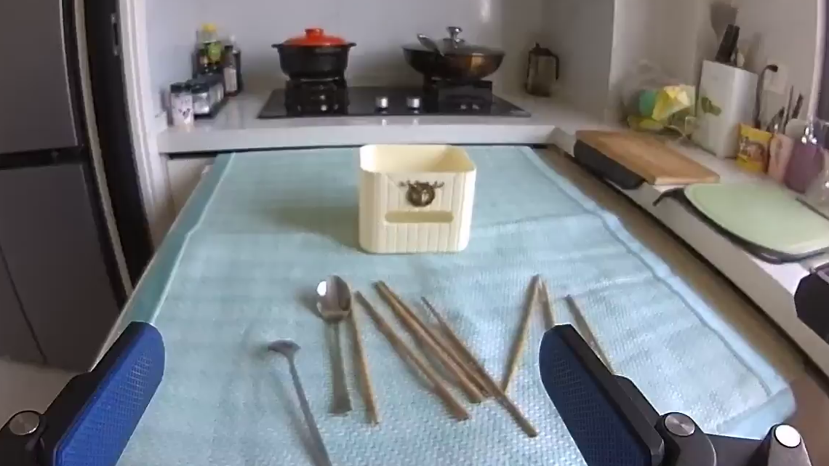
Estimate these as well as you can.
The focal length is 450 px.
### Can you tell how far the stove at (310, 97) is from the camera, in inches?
It's 49.7 in away.

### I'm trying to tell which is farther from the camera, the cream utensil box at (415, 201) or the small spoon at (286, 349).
The cream utensil box, it's more distant.

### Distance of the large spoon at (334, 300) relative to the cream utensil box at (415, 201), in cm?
Roughly 17.9 cm.

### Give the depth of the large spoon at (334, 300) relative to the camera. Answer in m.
Roughly 0.519 m.

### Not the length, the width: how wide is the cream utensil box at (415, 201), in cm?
It measures about 15.7 cm.

